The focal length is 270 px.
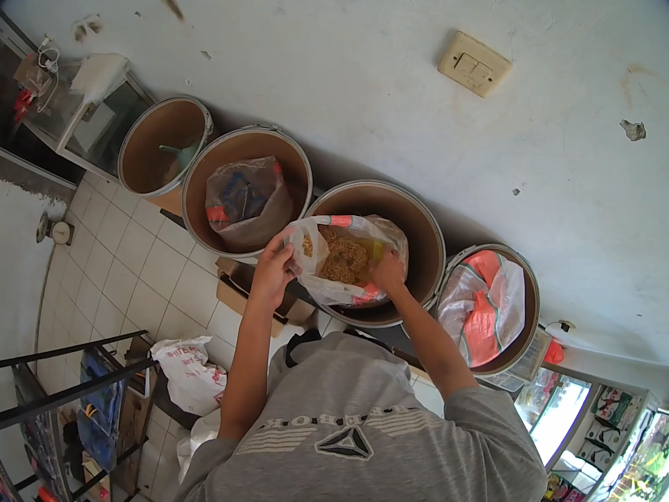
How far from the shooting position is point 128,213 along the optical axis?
1.500m

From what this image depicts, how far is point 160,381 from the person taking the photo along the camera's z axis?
1180mm

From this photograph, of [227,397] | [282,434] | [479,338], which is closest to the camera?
[282,434]

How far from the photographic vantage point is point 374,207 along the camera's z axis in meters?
0.792

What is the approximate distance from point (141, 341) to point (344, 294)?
145.5 centimetres

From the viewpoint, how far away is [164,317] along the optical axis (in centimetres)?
138.9

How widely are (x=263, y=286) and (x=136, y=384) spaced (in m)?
1.506

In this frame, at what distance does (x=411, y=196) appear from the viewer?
0.684m

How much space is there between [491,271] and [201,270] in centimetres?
144.2

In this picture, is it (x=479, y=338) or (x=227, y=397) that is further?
(x=479, y=338)

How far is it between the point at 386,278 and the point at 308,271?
19.0 centimetres

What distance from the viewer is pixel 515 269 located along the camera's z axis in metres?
0.619

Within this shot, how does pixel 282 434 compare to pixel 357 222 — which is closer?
pixel 282 434

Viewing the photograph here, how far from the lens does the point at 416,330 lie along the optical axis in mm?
511

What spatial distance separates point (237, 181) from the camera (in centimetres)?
88.4

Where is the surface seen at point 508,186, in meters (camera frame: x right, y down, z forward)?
(0.343, -0.128, 0.445)

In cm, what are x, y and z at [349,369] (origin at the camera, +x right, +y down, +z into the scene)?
(2.2, 17.7, 37.8)

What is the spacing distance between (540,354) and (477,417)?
1050 mm

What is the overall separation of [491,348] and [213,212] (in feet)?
2.909

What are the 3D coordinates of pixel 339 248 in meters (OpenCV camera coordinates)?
(0.015, -0.008, 0.838)

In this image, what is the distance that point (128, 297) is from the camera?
141.5 centimetres

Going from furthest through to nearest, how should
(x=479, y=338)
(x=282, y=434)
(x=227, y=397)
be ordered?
(x=479, y=338)
(x=227, y=397)
(x=282, y=434)
